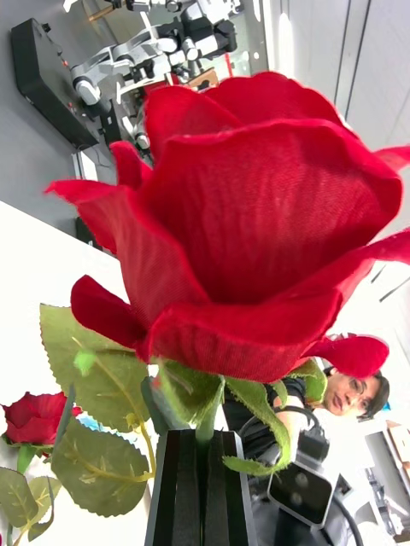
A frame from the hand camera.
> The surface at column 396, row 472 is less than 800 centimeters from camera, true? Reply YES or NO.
YES.
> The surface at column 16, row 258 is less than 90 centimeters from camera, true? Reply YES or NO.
YES.
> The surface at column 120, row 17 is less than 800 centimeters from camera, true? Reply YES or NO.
YES.
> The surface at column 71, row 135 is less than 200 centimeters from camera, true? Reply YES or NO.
NO.
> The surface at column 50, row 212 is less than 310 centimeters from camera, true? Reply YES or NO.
YES.
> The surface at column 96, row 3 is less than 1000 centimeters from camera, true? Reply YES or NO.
YES.
